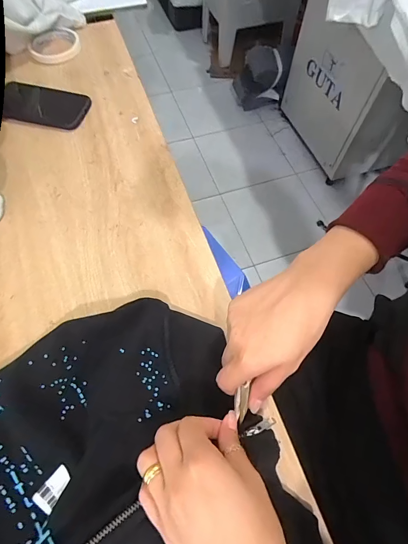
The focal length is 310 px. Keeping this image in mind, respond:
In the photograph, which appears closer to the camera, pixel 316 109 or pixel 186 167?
pixel 316 109

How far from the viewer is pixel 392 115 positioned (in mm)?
1147

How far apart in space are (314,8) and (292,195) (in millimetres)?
730

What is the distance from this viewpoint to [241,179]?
1.481 m

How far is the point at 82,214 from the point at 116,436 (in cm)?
27.5

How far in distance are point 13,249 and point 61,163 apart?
149mm

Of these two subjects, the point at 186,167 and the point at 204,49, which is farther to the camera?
the point at 204,49

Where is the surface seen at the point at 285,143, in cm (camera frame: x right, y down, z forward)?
(41.8, -66.2, 158.0)

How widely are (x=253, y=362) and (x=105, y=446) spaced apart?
157 millimetres

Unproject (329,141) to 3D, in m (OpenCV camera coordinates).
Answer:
(0.495, -0.516, 1.211)

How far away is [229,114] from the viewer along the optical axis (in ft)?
5.628

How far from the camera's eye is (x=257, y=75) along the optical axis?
140.5 centimetres

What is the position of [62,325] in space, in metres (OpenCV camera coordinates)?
(-0.137, 0.052, 0.296)

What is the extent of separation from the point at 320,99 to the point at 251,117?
0.443 meters

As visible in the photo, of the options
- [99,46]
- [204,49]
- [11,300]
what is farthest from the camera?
[204,49]

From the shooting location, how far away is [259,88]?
4.978 ft

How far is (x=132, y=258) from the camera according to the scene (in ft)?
1.267

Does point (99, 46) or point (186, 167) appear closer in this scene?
point (99, 46)

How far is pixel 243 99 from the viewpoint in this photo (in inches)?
63.65

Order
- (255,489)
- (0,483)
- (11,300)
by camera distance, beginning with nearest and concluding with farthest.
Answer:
(255,489) < (0,483) < (11,300)

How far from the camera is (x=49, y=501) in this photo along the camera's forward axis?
27.0 centimetres

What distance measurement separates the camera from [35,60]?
0.554m

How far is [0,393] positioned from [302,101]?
5.194ft
